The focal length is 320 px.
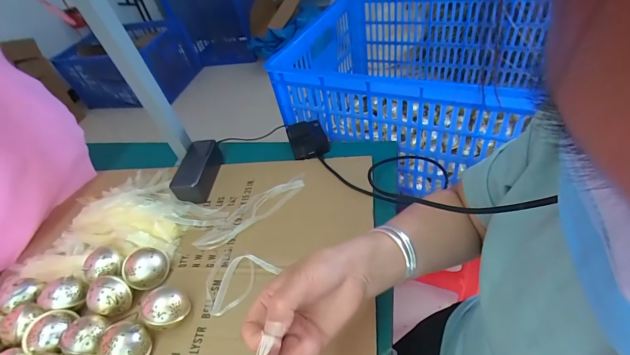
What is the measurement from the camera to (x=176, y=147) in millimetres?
641

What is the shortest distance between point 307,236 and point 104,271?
0.30 m

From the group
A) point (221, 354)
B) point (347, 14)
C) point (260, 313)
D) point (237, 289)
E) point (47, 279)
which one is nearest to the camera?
point (260, 313)

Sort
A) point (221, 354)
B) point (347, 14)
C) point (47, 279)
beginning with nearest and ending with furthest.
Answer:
point (221, 354)
point (47, 279)
point (347, 14)

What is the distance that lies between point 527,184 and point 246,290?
0.37 metres

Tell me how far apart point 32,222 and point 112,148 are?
0.27 meters

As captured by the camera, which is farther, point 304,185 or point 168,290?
point 304,185

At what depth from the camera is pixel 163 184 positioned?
24.72 inches

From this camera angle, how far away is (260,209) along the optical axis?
0.55 meters

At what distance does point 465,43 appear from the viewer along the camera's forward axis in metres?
0.94

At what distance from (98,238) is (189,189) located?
6.97 inches

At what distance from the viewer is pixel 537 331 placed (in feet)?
0.82

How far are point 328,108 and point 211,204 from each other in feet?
1.02

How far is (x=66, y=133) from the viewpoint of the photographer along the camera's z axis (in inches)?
24.88

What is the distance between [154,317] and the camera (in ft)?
1.31

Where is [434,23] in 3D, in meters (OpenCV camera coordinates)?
(0.353, -0.454, 0.936)

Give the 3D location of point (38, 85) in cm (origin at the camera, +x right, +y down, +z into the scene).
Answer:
(-51.6, -17.2, 59.2)

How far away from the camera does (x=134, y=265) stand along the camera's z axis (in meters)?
0.46

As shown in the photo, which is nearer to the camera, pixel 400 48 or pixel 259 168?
pixel 259 168

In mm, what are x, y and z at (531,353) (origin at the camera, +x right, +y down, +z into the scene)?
(172, 139, 252)

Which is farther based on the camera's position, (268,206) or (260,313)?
(268,206)

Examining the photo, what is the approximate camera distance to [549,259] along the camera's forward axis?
0.24 metres

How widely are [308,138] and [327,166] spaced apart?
7.4 cm
